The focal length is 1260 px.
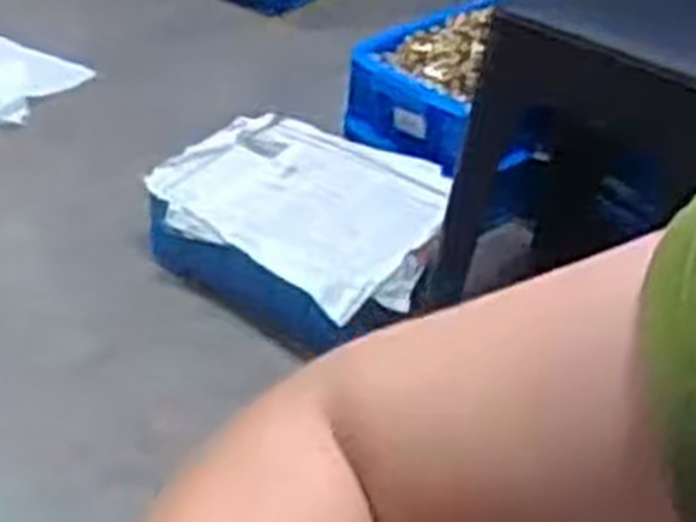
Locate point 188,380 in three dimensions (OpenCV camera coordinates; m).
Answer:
(-0.187, 0.140, 1.470)

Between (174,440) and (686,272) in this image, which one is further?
(174,440)

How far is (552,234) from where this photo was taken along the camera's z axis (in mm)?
1675

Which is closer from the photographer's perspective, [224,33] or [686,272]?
[686,272]

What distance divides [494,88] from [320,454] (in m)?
0.951

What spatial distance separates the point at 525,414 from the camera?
0.286 meters

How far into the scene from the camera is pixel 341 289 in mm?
1462

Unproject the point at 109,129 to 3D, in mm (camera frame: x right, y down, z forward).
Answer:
(-374, -207, 1956)

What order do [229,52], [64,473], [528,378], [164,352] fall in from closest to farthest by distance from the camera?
[528,378]
[64,473]
[164,352]
[229,52]

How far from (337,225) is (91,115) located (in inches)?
22.95

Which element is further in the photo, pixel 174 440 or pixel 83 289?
pixel 83 289

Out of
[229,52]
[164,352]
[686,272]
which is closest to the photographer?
[686,272]

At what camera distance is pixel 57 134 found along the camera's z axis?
1.924m

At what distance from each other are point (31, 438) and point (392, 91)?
2.205 feet

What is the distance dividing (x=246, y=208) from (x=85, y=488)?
0.427m

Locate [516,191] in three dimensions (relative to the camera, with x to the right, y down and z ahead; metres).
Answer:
(0.225, -0.093, 1.733)

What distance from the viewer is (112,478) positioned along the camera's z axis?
135.3 centimetres

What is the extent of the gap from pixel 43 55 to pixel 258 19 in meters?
0.438

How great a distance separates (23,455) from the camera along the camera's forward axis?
4.435ft

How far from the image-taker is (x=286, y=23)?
2.331 meters

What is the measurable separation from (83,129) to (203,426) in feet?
2.263

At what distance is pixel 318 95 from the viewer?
6.805 feet

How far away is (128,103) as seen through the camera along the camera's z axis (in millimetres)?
1997
